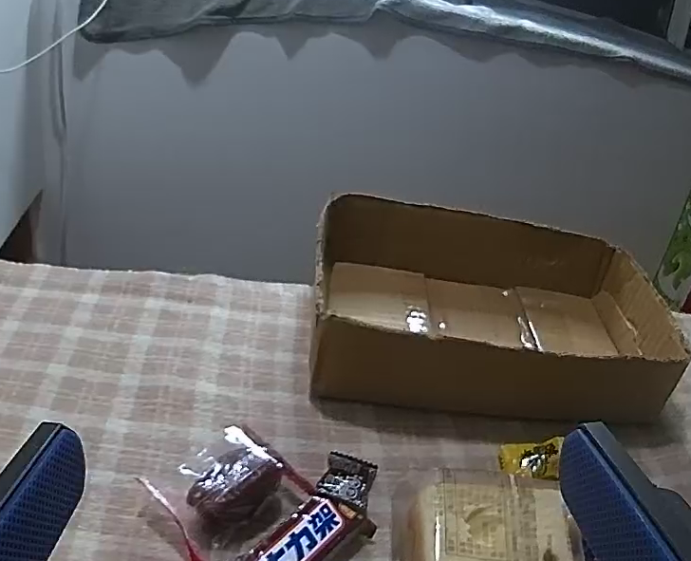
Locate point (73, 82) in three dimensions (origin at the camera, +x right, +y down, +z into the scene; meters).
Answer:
(-0.379, -0.276, 0.721)

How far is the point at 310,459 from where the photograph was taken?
0.317 m

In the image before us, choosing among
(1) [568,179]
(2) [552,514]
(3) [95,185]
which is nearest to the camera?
(2) [552,514]

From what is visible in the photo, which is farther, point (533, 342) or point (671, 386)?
point (533, 342)

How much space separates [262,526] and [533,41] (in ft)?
2.499

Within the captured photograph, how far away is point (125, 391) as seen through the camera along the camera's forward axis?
0.333 meters

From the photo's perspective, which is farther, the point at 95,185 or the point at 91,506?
the point at 95,185

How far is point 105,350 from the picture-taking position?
358 mm

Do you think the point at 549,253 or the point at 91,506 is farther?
the point at 549,253

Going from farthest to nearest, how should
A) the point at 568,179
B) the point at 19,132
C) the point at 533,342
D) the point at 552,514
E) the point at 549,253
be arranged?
the point at 568,179, the point at 19,132, the point at 549,253, the point at 533,342, the point at 552,514

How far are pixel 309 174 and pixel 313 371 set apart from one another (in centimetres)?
54.2

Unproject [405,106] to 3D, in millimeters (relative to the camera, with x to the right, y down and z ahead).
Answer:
(88, -249, 812)

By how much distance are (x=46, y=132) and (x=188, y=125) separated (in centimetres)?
21.0

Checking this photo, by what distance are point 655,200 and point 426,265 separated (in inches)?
27.50

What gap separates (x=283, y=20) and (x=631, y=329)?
0.578 metres

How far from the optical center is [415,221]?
0.473 meters

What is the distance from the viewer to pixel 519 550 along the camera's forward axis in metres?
0.235

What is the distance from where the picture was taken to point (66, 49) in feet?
2.278

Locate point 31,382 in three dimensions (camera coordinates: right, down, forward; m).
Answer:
(-0.192, 0.064, 0.320)

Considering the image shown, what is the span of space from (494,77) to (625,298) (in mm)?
470

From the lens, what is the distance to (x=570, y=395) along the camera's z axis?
35.0 cm

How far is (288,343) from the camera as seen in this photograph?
1.311 feet

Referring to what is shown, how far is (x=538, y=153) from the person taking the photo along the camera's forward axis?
2.879ft
